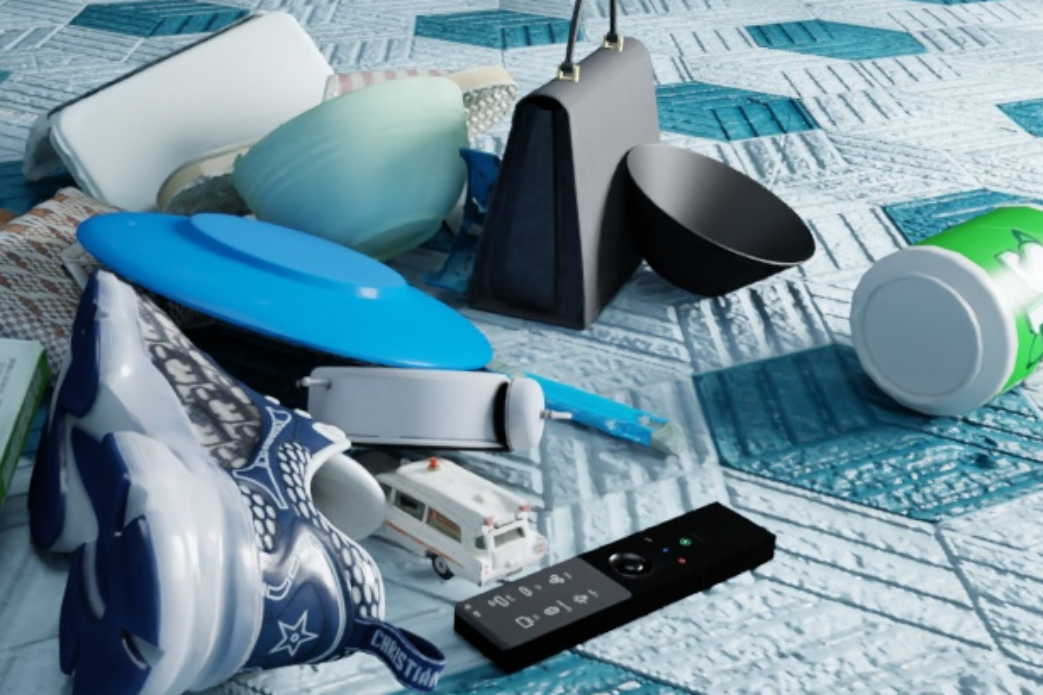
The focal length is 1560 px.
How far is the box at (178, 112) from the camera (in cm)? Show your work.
Opposite edges: (27, 176), (314, 41)
True size across the view ≈ 22.2 cm
Apparent size = √((314 − 27)² + (176 − 41)²) = 317 px
Distance from the camera = focal length × true size / apparent size = 1560 × 22.2 / 317 = 109.2 cm
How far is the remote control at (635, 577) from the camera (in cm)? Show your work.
Opposite edges: (470, 644), (758, 524)
True size across the view ≈ 12.6 cm
Apparent size = √((758 − 470)² + (644 − 524)²) = 312 px
Distance from the camera = focal length × true size / apparent size = 1560 × 12.6 / 312 = 63.0 cm
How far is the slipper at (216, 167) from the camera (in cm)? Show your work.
Opposite edges: (156, 197), (513, 80)
True size across the view ≈ 25.0 cm
Apparent size = √((513 − 156)² + (197 − 80)²) = 376 px
Distance from the camera = focal length × true size / apparent size = 1560 × 25.0 / 376 = 103.7 cm
